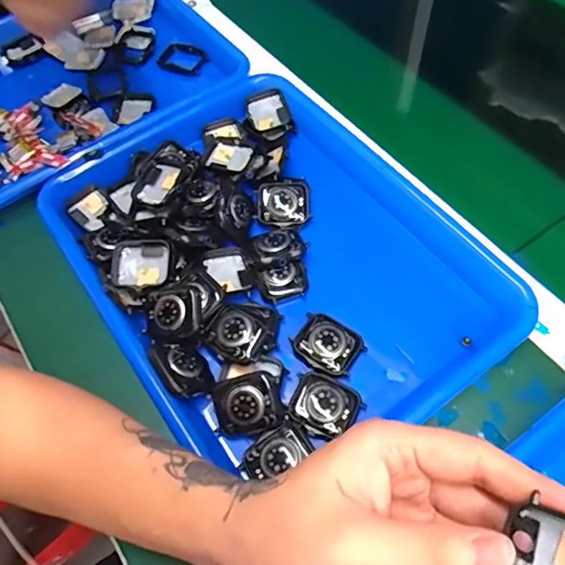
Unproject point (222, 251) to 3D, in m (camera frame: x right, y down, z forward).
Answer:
(-0.047, -0.024, 0.387)

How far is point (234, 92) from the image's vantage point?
46.0 centimetres

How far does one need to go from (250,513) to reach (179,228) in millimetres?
226

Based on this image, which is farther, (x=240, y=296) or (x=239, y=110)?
(x=239, y=110)

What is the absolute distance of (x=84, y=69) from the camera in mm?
522

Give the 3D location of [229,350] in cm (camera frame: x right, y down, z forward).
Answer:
(-3.6, 4.6, 33.7)

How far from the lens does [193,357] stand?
0.337 m

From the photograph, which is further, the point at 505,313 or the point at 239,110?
the point at 239,110

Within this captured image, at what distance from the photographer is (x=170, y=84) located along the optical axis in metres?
0.507

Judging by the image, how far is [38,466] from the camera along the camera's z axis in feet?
0.894

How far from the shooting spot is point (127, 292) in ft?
1.193

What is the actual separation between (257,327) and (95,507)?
0.470ft

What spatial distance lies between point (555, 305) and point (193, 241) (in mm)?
279

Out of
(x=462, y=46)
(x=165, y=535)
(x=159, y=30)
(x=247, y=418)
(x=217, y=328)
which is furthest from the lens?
(x=462, y=46)

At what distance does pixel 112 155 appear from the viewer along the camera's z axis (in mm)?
432

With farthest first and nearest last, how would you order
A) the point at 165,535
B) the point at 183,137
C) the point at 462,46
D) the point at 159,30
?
the point at 462,46, the point at 159,30, the point at 183,137, the point at 165,535

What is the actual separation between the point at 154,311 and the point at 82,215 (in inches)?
5.06

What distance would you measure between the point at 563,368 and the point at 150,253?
0.305m

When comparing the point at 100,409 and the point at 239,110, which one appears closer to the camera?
the point at 100,409

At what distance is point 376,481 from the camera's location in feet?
0.669

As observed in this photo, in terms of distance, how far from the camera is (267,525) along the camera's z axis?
0.207 m

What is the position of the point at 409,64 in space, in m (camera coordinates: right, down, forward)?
(0.230, -0.397, 0.903)

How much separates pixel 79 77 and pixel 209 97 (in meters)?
0.163
